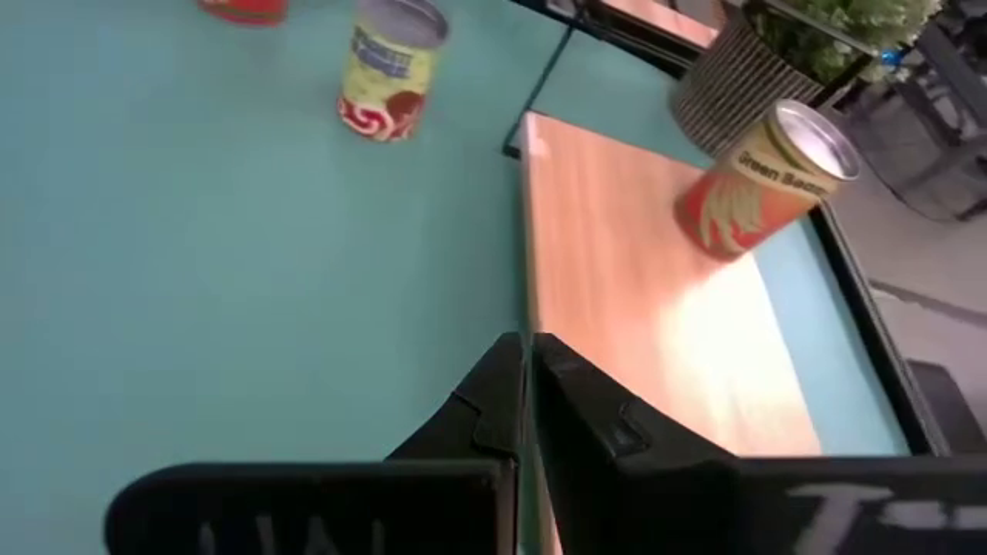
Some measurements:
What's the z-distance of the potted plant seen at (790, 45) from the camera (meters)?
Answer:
0.437
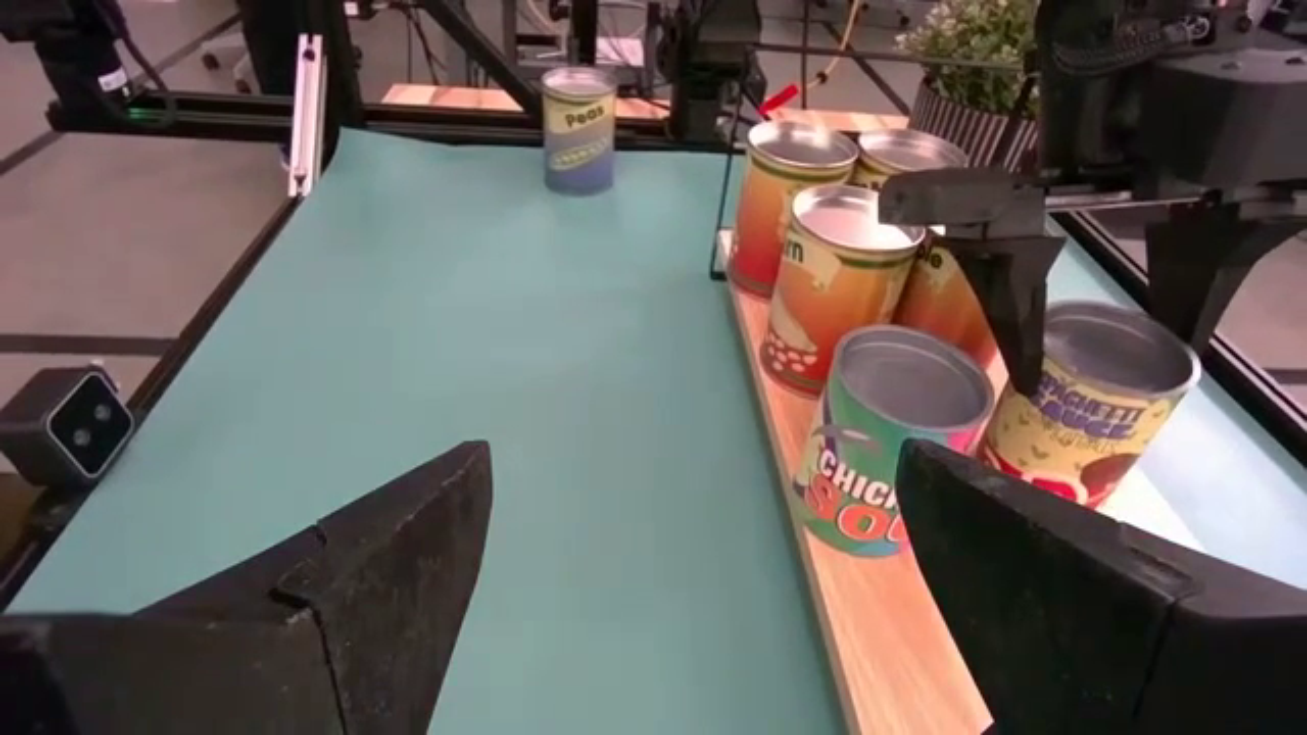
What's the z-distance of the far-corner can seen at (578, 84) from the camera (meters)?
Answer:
0.593
